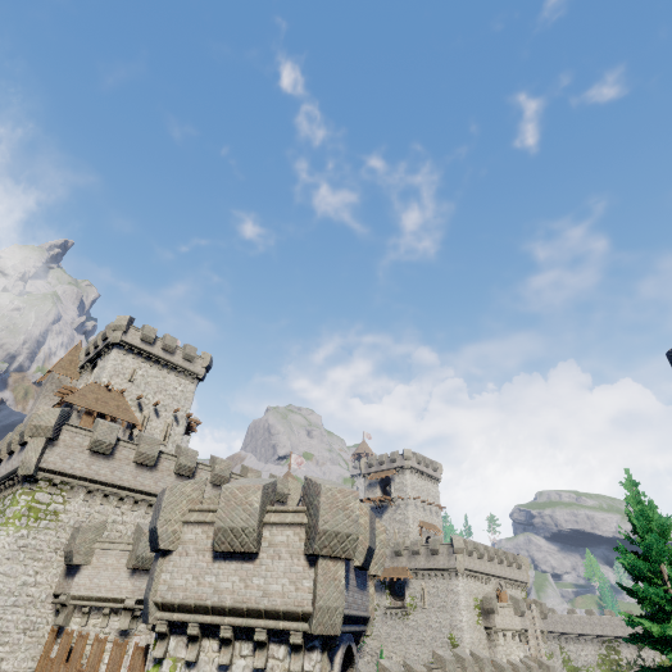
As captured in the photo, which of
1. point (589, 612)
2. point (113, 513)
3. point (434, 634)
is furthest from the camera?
point (589, 612)

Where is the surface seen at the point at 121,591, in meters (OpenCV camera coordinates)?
(-11.14, 13.24, 21.43)

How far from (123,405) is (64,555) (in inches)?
727

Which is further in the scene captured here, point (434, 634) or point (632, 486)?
point (434, 634)

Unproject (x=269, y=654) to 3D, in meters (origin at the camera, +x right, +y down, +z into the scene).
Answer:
(-1.78, 8.46, 11.16)

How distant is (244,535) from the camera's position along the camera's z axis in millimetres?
12071

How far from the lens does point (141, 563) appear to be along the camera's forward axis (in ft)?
71.8

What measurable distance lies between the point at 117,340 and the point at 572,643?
85219 mm

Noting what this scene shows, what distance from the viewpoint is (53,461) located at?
79.6 feet

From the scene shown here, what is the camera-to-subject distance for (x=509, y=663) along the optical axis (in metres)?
41.4

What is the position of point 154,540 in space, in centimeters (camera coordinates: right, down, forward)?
(-570, 641, 1293)

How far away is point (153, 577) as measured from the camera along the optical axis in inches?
487

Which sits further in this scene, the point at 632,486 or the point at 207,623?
the point at 632,486

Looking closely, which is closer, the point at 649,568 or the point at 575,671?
the point at 649,568

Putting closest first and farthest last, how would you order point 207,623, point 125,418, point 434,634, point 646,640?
point 207,623, point 646,640, point 125,418, point 434,634

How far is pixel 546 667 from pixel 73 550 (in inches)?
1924

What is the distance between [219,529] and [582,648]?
85525 mm

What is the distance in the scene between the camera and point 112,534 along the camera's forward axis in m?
25.6

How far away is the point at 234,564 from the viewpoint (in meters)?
12.1

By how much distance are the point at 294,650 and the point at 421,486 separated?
220ft

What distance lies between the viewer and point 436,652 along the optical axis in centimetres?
3417

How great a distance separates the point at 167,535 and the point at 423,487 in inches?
2667

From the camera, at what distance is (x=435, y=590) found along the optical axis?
55122 millimetres
